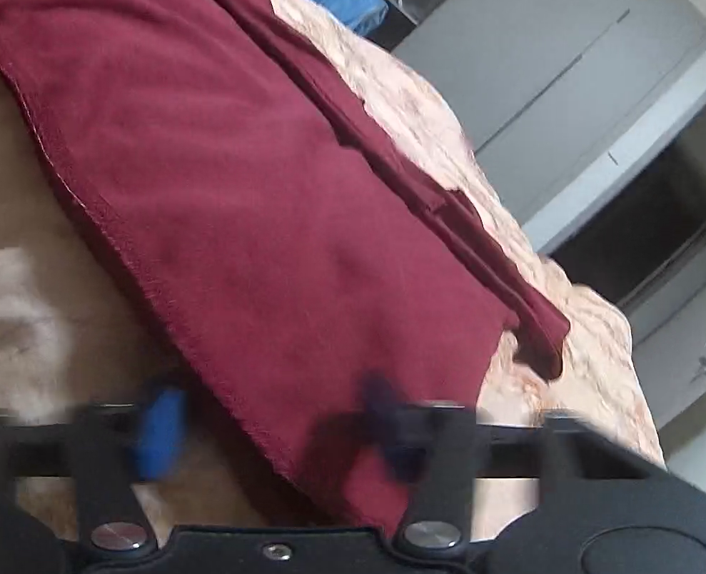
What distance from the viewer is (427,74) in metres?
3.015

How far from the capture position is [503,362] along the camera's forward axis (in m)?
0.354

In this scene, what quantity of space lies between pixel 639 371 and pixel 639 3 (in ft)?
6.910

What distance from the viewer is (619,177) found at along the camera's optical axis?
2.735 m

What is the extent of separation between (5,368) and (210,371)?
2.20 inches

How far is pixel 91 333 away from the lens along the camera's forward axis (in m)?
0.132

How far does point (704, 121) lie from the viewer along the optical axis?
3.216m

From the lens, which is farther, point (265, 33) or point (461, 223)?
point (461, 223)

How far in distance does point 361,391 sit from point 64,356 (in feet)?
0.296

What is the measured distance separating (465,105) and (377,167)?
2.793 m

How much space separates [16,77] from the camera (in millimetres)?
151

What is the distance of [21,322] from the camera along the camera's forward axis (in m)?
0.122

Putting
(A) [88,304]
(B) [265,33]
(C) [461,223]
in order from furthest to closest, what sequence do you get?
(C) [461,223] > (B) [265,33] > (A) [88,304]

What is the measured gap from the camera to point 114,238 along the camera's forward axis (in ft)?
0.454

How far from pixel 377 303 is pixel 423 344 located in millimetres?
25

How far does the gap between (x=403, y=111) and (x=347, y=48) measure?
34.5 centimetres

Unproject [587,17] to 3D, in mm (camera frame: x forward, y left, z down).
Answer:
(2653, -1448, -1541)

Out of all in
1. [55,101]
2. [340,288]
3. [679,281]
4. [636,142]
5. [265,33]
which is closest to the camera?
[55,101]

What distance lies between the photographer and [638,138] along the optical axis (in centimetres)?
265.9

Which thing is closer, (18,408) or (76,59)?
(18,408)

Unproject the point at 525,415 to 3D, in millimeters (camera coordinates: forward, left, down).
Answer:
(310, -107, 79)

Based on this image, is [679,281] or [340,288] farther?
[679,281]

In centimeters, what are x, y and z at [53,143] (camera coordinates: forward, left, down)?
(14.7, 9.5, -4.5)
